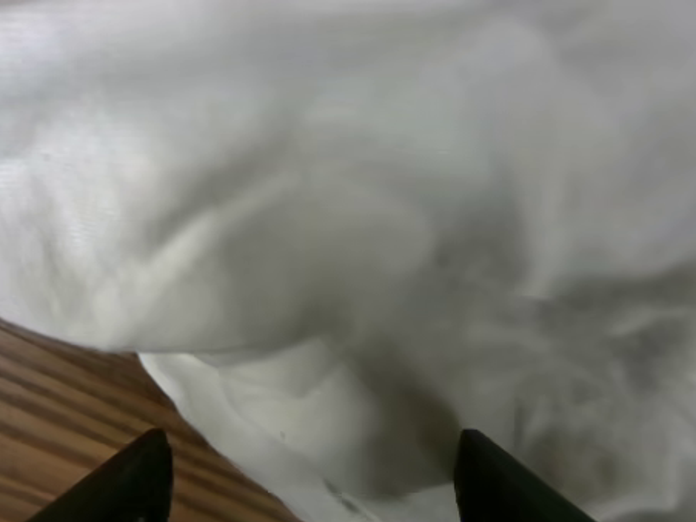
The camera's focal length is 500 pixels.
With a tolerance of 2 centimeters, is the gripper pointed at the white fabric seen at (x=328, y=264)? No
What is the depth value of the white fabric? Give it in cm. About 9.0 centimeters
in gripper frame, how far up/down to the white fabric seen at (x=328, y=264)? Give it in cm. Up 3.5 centimeters
